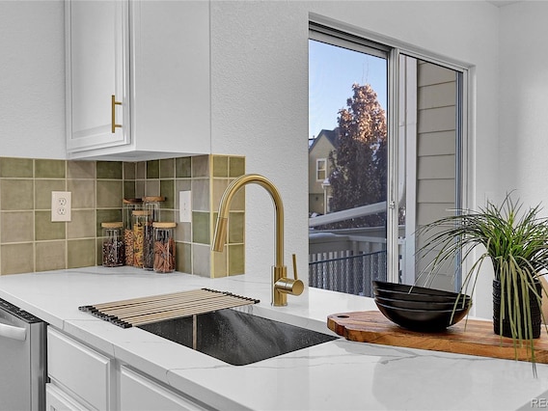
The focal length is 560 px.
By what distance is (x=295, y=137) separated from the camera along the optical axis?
8.36 ft

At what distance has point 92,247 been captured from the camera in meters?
2.44

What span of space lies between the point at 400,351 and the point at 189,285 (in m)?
1.02

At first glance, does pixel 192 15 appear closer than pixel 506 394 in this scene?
No

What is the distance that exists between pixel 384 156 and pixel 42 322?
2.10 meters

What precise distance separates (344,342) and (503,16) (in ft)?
10.7

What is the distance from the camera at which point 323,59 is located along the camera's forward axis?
111 inches

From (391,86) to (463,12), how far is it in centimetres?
81

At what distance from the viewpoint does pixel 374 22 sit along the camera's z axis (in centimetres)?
289

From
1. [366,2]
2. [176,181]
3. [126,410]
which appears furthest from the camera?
[366,2]

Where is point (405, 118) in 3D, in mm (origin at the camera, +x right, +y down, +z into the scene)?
(768, -509, 3240)

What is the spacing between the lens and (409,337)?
3.97 ft

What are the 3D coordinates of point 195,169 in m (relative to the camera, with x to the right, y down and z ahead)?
(-0.32, -0.15, 2.25)

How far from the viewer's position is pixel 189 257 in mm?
2278

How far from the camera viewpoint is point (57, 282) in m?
2.05

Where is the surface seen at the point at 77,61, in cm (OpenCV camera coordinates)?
(-78, -57, 222)

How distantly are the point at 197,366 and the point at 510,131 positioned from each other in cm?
327

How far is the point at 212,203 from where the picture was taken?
2.18 m

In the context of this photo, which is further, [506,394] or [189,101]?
[189,101]

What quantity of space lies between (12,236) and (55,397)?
898 mm

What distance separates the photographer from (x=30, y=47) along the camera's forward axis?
2.23m

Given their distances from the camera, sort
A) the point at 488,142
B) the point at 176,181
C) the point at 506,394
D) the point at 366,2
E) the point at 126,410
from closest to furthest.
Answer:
the point at 506,394 → the point at 126,410 → the point at 176,181 → the point at 366,2 → the point at 488,142

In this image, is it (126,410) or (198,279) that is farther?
(198,279)
